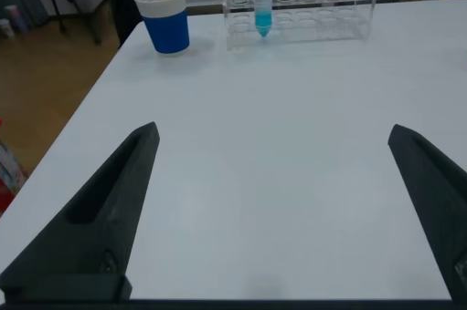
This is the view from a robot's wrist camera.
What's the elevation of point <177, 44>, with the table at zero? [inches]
It's 0.8 in up.

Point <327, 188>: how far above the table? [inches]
Its height is 0.0 in.

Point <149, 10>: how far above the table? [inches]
It's 3.1 in up.

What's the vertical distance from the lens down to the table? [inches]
The camera is at 9.0 in.

